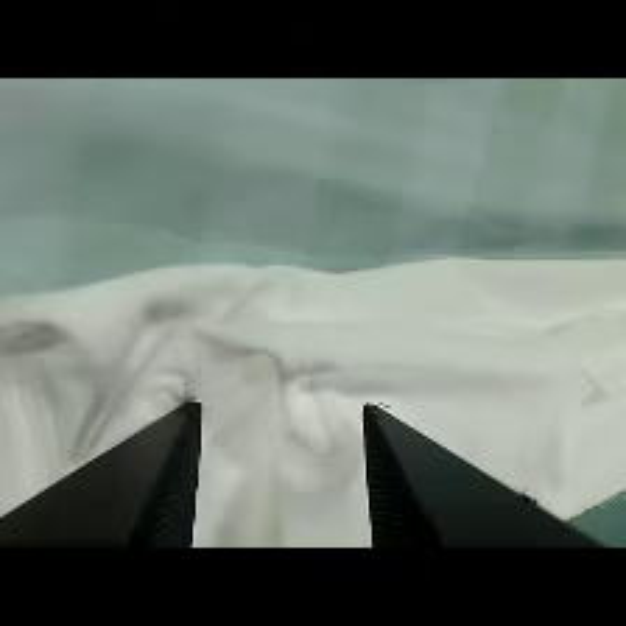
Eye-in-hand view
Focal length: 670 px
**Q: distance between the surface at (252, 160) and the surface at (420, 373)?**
~12.3cm.

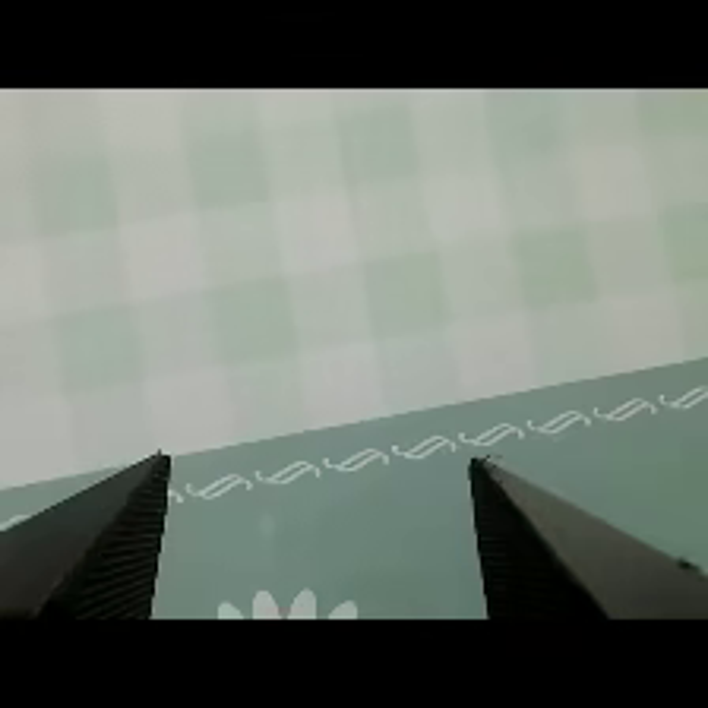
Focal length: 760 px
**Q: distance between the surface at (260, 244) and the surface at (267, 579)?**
~16.7cm.

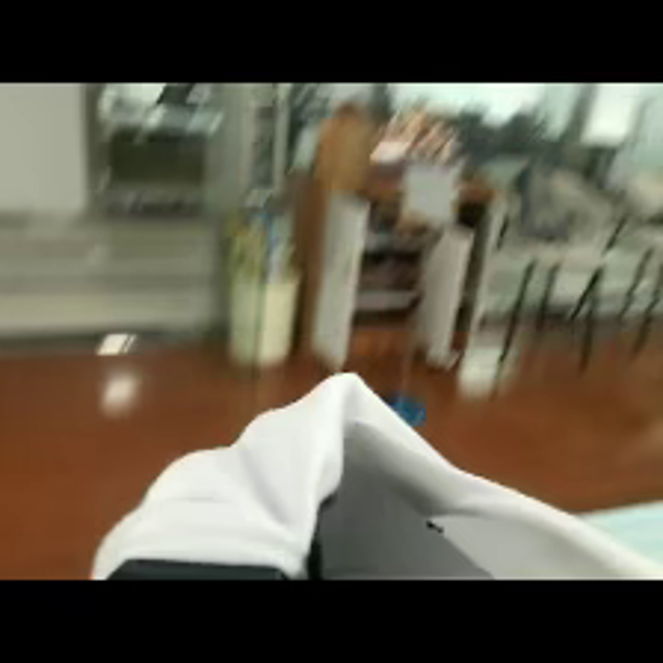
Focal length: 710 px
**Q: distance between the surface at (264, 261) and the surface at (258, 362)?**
~38.8cm.

